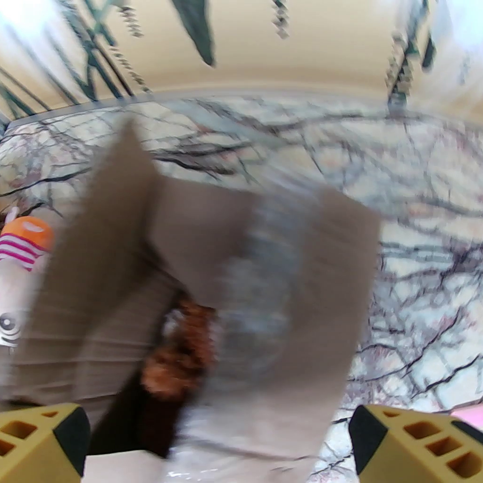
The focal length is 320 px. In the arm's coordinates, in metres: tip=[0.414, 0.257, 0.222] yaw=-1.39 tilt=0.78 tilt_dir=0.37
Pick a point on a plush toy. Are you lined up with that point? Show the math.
Plush toy: pixel (2, 293)
Spot straight below the gripper: (266, 355)
Error right in the picture ≈ -0.278 m
Error up in the picture ≈ 0.051 m
Picture right, in the arm's axes = (cos(yaw), sin(yaw)) = (cos(-1.39), sin(-1.39)) = (0.180, -0.984)
Picture up, in the arm's axes = (-sin(yaw), cos(yaw)) = (0.984, 0.180)
Move = error right * picture right + error up * picture up = -0.278 * (0.180, -0.984) + 0.051 * (0.984, 0.180) = (0.000, 0.283) m
Goal = tip + move = (0.414, 0.257) + (0.000, 0.283) = (0.414, 0.540) m
Length of the move = sqrt(0.000^2 + 0.283^2) = 0.283 m
Lined up (within 0.02 m)? 0.283 >= 0.02, so no
